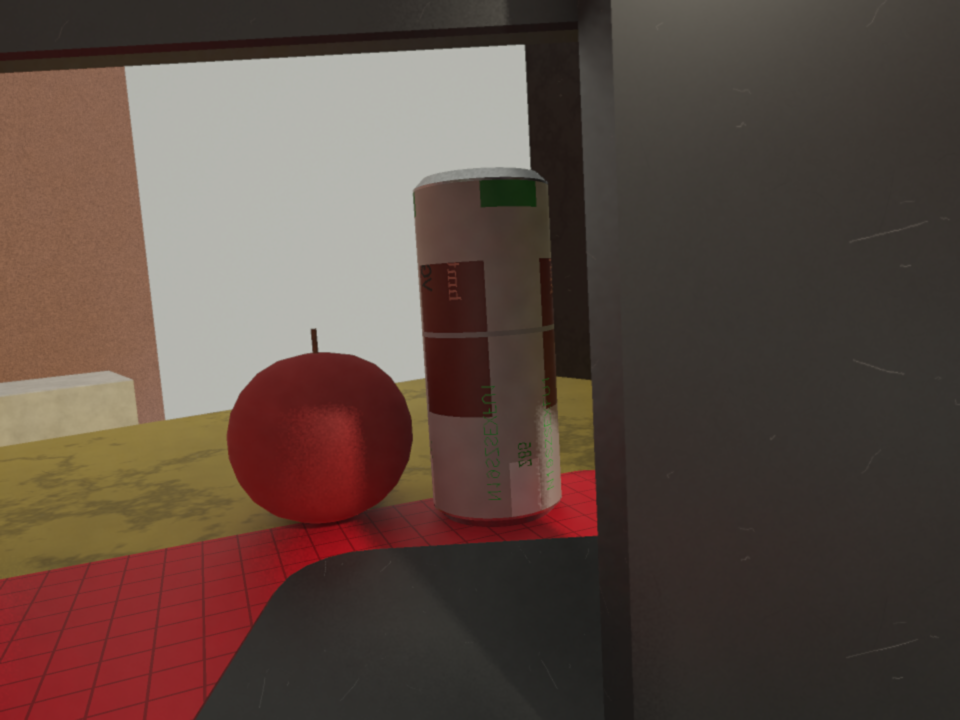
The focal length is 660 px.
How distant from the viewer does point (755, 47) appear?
3.44 inches

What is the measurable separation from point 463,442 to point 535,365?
0.130 feet

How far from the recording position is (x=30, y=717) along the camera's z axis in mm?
152

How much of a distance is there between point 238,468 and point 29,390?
2.38 metres

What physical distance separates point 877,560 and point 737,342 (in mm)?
39

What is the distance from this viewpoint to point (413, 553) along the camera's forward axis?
0.21 meters

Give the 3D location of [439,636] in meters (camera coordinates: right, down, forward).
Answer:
(-0.010, 0.066, 0.158)

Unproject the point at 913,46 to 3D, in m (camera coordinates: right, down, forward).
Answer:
(0.058, -0.042, 0.088)

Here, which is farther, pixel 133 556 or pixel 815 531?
pixel 133 556

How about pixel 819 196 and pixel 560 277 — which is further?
pixel 560 277

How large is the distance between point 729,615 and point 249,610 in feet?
0.49

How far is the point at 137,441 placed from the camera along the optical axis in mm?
446

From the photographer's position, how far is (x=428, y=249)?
24.6cm

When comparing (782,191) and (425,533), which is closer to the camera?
(782,191)

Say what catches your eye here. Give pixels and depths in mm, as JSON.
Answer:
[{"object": "can", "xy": [488, 344], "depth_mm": 240}]

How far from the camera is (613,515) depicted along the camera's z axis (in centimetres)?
10.5

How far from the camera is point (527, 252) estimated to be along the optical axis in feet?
0.79

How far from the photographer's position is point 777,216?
0.296 feet
